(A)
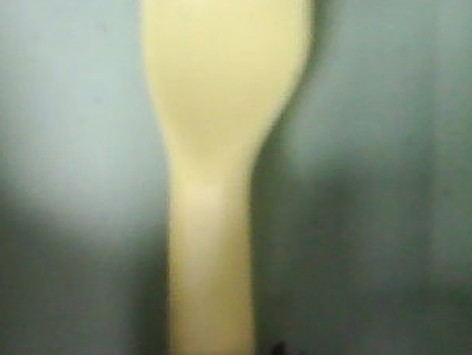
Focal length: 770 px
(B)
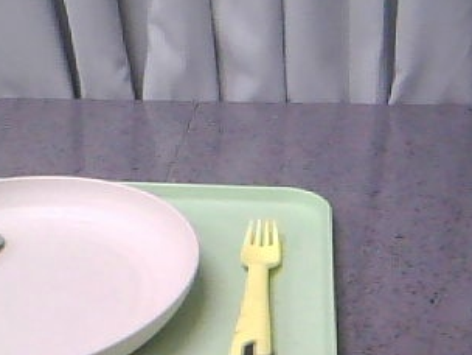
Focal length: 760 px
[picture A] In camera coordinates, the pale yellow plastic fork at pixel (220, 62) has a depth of 10.6 cm.
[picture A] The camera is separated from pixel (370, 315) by 12.2 cm.
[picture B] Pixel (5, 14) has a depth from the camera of 77.4 cm.
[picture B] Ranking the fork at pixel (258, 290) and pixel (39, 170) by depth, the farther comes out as pixel (39, 170).
